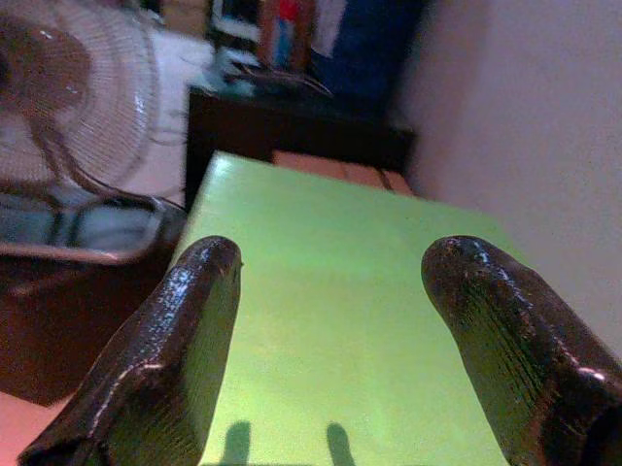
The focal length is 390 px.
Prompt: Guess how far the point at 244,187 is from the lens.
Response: 0.50 meters

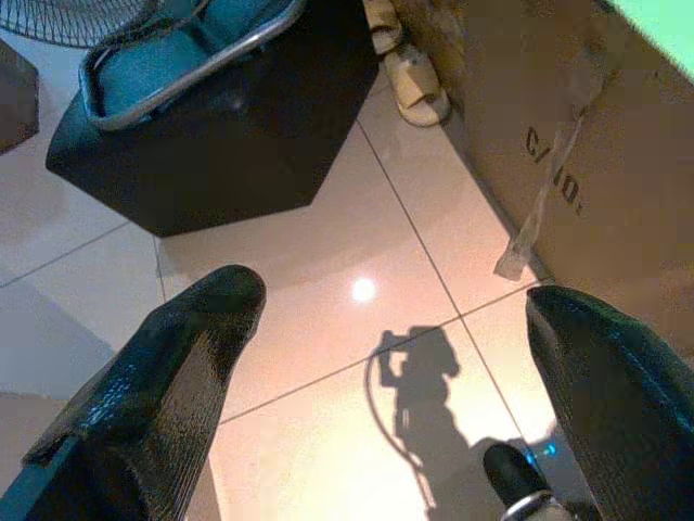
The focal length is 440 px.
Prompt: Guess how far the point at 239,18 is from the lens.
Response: 0.68 meters

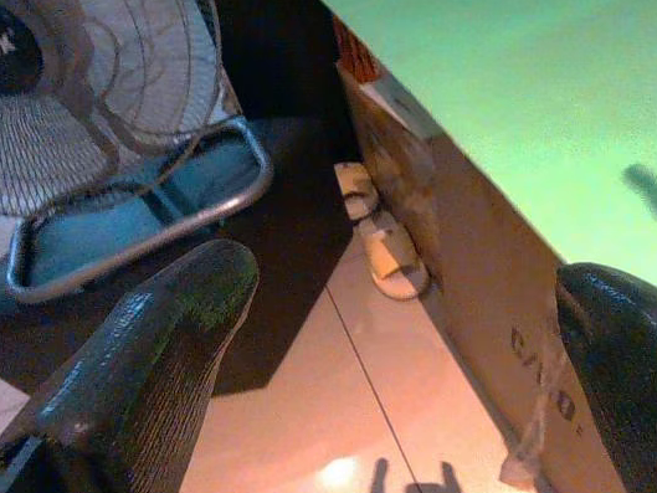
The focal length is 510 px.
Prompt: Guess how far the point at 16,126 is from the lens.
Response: 0.58 meters

